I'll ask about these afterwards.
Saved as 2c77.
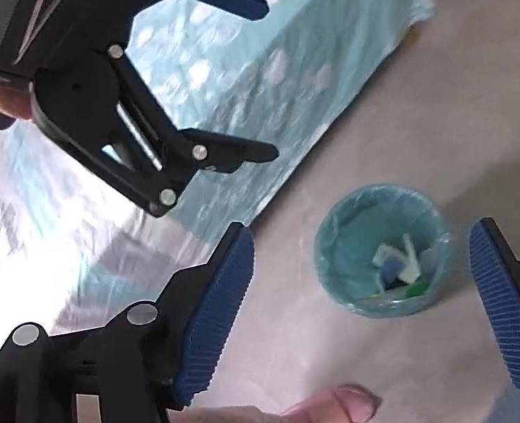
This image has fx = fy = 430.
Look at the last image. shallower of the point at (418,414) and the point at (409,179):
The point at (418,414)
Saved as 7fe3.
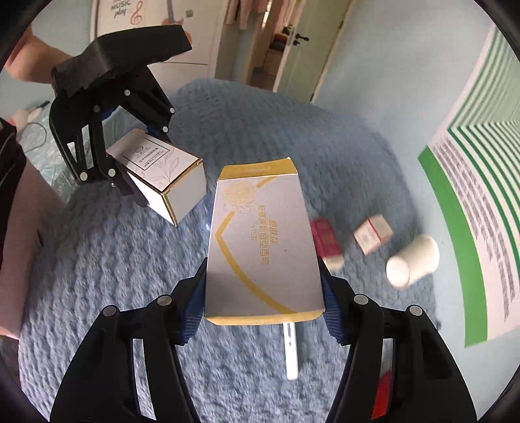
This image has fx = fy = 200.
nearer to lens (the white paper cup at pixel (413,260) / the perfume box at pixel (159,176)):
The perfume box
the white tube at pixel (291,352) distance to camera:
6.9 inches
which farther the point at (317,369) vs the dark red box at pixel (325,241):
The dark red box at pixel (325,241)
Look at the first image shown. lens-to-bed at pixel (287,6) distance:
30.3 inches
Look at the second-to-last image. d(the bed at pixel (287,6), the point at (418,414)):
34.9 inches
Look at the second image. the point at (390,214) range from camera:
13.6 inches
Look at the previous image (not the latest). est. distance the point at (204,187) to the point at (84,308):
14.0 inches
